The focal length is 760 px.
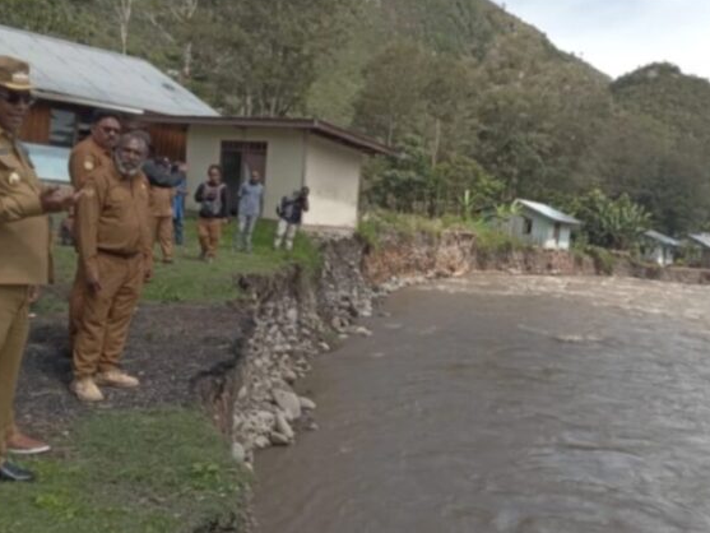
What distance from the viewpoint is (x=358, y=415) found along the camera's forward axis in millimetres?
9524

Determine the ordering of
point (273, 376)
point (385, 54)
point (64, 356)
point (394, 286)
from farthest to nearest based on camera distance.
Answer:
point (385, 54), point (394, 286), point (273, 376), point (64, 356)

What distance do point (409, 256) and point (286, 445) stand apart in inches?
721

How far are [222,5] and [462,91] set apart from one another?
18847 mm

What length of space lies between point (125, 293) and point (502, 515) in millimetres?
3884

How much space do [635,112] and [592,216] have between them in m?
38.6

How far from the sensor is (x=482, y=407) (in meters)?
10.3

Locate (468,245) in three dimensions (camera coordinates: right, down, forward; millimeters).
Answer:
(4676, -868, 31632)

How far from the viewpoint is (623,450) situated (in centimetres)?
901

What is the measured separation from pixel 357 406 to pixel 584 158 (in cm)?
5183

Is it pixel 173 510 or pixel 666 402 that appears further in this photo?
pixel 666 402

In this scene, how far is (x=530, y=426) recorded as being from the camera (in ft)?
31.7

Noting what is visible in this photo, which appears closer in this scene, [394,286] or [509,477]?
[509,477]

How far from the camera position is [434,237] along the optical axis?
28429 mm

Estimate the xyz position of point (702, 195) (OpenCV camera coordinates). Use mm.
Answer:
(27779, -5652, 61863)

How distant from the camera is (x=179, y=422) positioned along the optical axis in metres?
4.99

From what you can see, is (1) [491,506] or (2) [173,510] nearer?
(2) [173,510]

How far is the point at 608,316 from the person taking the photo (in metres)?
21.4

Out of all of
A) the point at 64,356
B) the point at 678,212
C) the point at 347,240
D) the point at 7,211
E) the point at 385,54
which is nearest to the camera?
the point at 7,211

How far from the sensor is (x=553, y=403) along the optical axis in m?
10.9

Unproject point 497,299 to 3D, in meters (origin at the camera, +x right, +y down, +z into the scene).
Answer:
(4.23, 0.96, 22.77)

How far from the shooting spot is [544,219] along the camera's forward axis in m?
43.1

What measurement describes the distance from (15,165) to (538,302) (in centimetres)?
2066
